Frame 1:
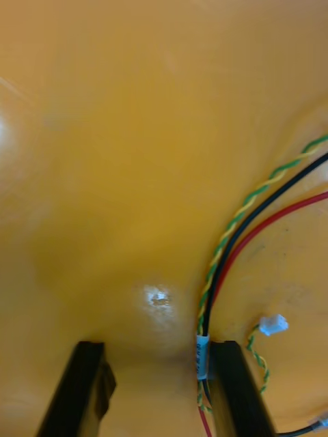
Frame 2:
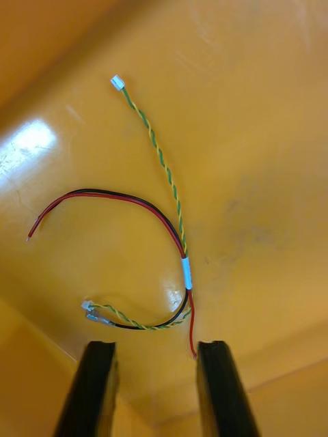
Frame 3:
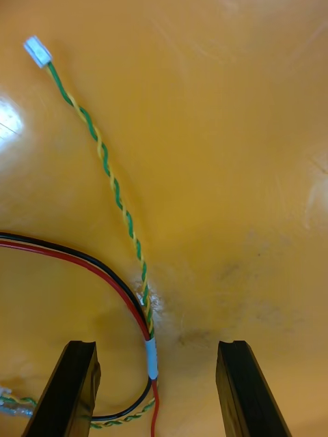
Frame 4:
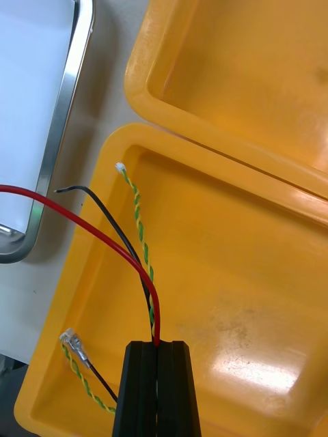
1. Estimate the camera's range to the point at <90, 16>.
Roughly 195 mm
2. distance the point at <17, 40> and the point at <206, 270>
Roughly 271 mm
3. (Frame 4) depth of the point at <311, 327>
Roughly 281 mm
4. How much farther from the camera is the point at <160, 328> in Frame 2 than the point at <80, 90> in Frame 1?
129 mm
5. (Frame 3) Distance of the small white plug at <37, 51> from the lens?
Roughly 66 mm
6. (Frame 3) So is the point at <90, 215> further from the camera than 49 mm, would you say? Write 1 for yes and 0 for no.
1
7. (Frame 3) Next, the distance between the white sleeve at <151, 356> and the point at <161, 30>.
Roughly 116 mm
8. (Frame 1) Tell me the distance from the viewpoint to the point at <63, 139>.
Roughly 68 mm
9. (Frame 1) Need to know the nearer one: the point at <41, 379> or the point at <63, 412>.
The point at <63, 412>
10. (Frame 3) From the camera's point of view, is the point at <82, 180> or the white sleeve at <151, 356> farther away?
The white sleeve at <151, 356>
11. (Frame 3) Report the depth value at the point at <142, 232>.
Roughly 90 mm
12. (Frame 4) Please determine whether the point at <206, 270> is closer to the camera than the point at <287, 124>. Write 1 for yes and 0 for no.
0
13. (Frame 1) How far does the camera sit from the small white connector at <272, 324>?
Roughly 96 mm
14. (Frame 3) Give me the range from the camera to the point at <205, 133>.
Roughly 78 mm
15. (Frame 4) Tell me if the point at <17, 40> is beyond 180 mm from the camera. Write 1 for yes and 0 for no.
1
